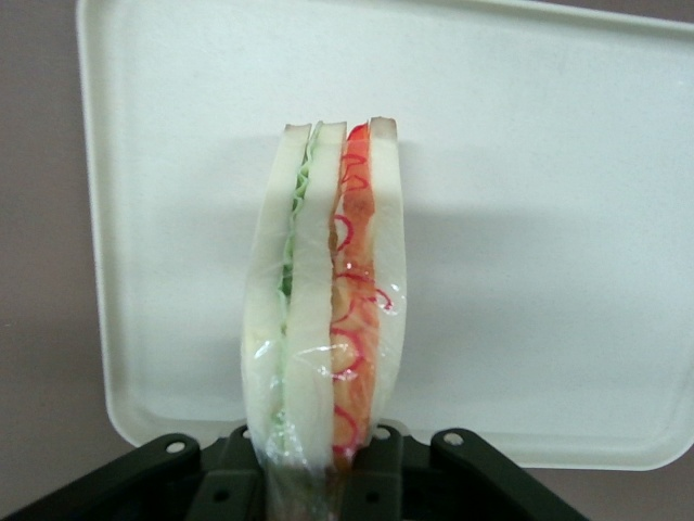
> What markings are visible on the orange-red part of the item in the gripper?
It has thin, curly pinkish-red lines on it.
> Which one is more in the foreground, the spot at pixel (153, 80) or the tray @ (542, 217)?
spot at pixel (153, 80)
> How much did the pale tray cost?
Can't tell from the photo.
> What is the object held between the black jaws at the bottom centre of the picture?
It is a sandwich, or a model of one, in clear plastic wrap.
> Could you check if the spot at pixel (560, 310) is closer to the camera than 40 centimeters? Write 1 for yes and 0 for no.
1
